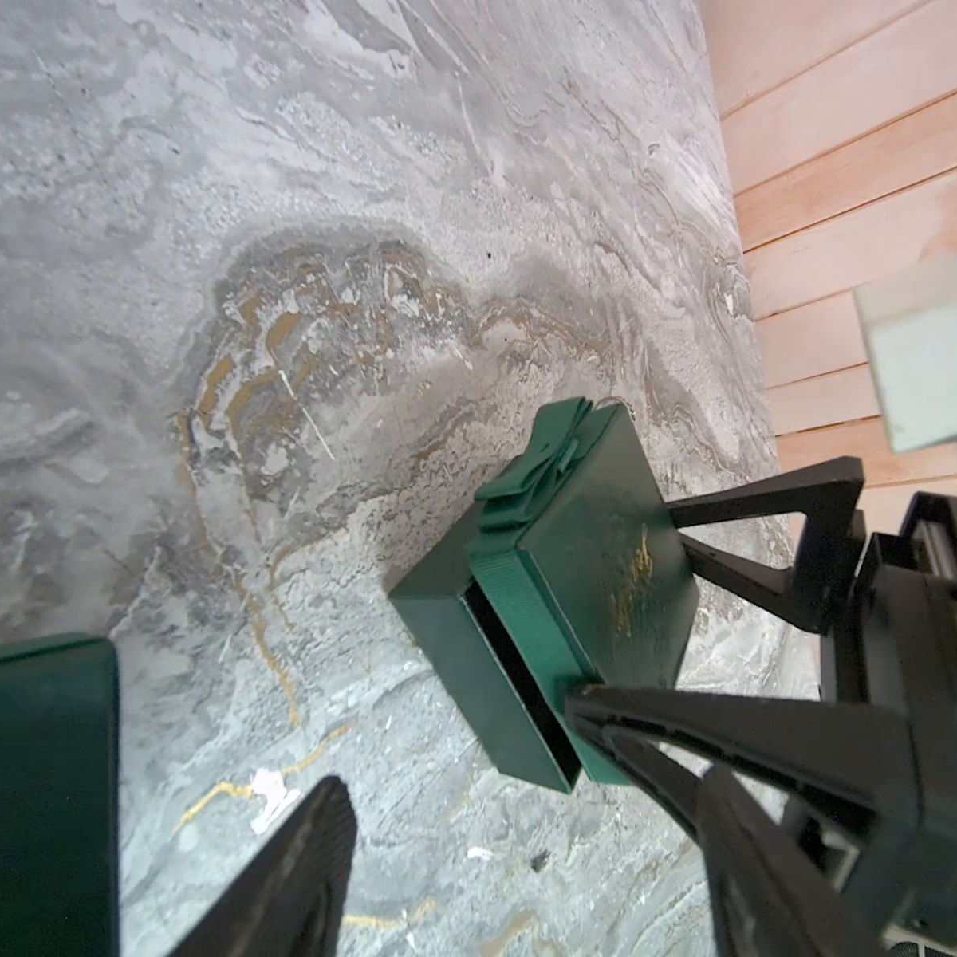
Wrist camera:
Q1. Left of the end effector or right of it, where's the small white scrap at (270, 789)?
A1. Left

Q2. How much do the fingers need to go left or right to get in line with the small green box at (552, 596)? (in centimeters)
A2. 0.7 cm right

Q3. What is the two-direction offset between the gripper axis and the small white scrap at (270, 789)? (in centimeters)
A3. 6.4 cm left, 3.6 cm down

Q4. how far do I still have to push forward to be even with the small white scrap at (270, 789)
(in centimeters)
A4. ~2.6 cm

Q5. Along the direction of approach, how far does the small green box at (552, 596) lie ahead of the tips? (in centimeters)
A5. ~4.5 cm

